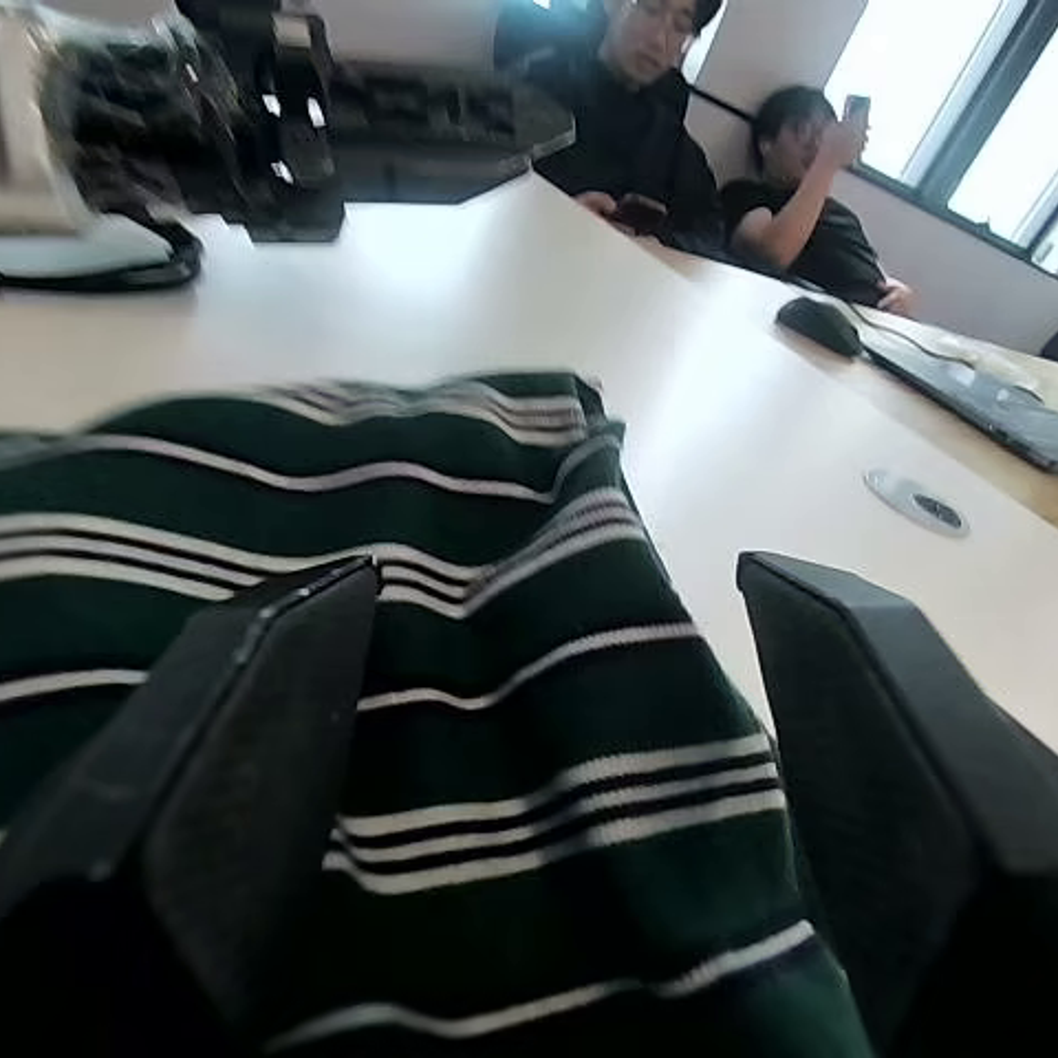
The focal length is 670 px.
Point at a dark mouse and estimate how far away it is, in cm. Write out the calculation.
Pixel: (821, 320)
Endpoints: (785, 305), (861, 341)
Apparent size = sqrt((861 - 785)^2 + (341 - 305)^2) = 84 px
Physical size: about 8.3 cm
Depth = focal length * physical size / apparent size = 670 * 8.3 / 84 = 66.2 cm
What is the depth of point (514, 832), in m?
0.095
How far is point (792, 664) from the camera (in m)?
0.082
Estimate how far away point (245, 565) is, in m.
0.119
